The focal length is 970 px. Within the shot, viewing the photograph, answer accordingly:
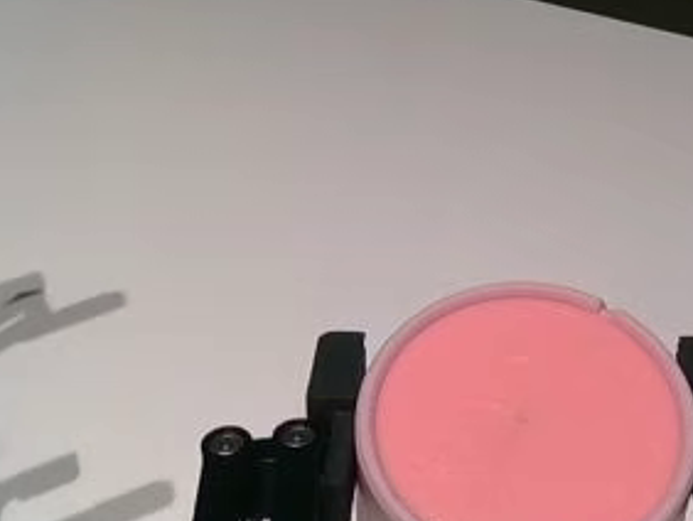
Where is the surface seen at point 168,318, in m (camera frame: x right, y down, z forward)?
(-0.060, 0.020, 0.343)

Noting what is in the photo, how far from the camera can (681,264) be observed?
322 mm

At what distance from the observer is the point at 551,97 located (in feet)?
1.268

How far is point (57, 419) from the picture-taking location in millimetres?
323

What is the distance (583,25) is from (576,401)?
0.299 meters

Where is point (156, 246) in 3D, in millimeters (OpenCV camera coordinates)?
(-69, -5, 366)

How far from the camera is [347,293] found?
13.28 inches

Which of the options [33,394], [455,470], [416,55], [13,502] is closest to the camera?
[455,470]

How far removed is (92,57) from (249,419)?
0.698ft

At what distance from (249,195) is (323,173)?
0.029 m

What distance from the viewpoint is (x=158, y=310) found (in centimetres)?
34.6

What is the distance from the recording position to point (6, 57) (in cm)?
45.7

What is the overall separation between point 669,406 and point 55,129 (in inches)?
13.01

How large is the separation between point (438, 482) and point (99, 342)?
220 mm

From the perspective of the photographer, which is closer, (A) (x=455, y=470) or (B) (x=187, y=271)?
(A) (x=455, y=470)

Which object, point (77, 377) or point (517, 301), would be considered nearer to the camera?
point (517, 301)

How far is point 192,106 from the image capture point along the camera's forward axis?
414mm

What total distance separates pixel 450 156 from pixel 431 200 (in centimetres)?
2.4

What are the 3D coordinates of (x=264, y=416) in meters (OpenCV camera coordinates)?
(-0.025, 0.049, 0.311)

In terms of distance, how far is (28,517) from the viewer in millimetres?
302

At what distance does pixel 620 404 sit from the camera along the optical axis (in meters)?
0.148

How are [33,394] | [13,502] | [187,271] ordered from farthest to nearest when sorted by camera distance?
[187,271] → [33,394] → [13,502]
